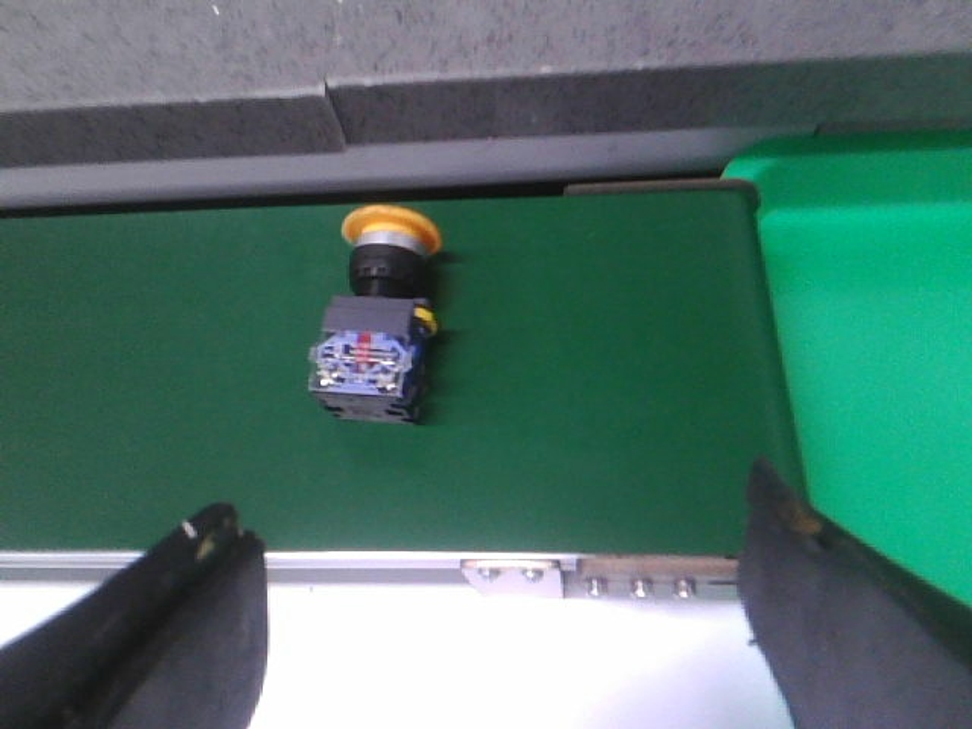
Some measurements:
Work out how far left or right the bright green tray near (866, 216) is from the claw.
right: 0.186 meters
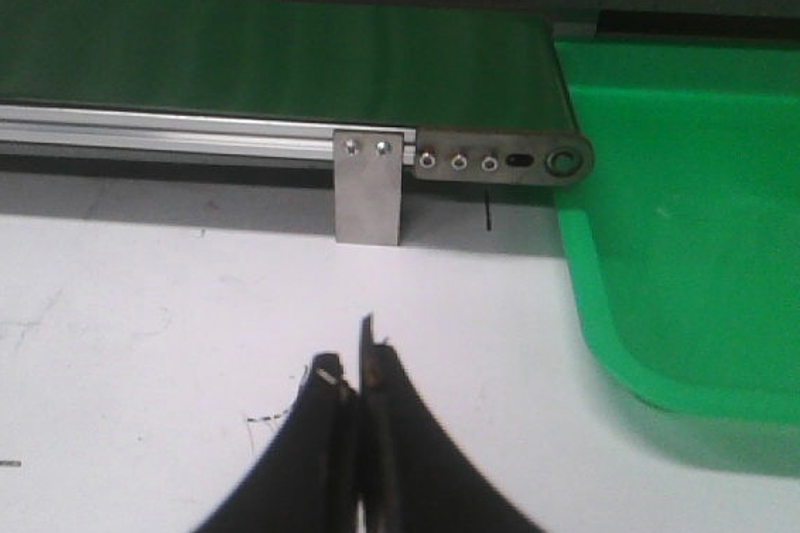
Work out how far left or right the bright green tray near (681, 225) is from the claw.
right: 0.177 meters
